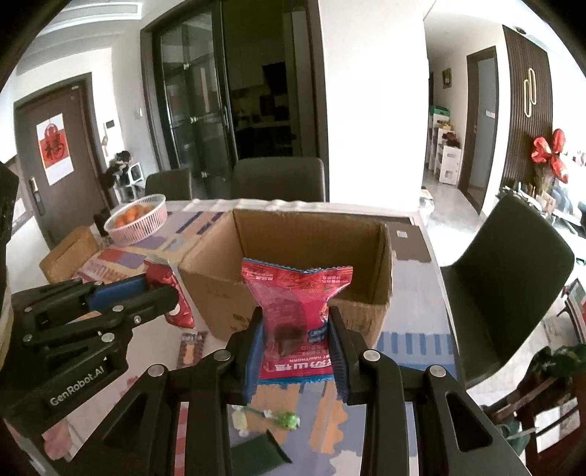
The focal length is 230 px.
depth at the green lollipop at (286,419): 208 mm.
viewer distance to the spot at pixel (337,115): 1137 mm.
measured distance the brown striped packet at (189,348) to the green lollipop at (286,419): 189 mm.
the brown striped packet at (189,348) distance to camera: 305 mm.
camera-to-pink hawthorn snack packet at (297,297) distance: 104 mm.
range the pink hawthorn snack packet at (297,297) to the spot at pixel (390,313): 297 mm.
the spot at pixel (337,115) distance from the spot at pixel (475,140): 2690 mm.
